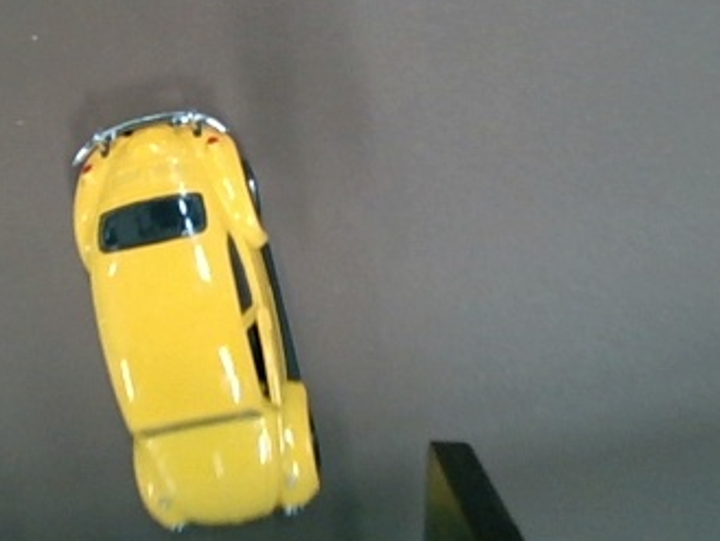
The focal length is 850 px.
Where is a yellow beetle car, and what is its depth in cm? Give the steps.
Location: (171, 235)
Edges: (142, 119), (241, 521)
Apparent span = sqrt((241 - 142)**2 + (521 - 119)**2) = 414 px
Physical span ~ 10.3 cm
Distance from the camera = focal length * physical span / apparent span = 850 * 10.3 / 414 = 21.1 cm
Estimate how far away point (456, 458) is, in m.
0.138
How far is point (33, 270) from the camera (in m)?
0.231
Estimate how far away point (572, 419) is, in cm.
22.3
